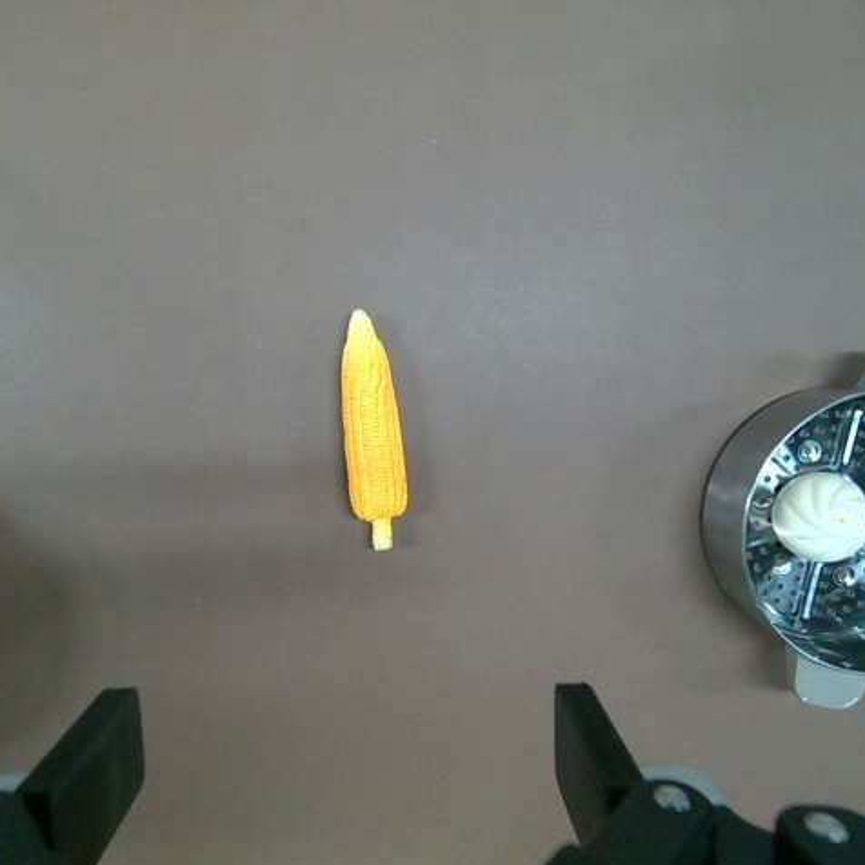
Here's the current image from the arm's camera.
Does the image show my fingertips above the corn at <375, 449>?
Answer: no
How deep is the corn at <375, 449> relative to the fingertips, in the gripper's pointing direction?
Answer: roughly 43.1 cm
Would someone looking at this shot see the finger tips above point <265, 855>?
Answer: yes
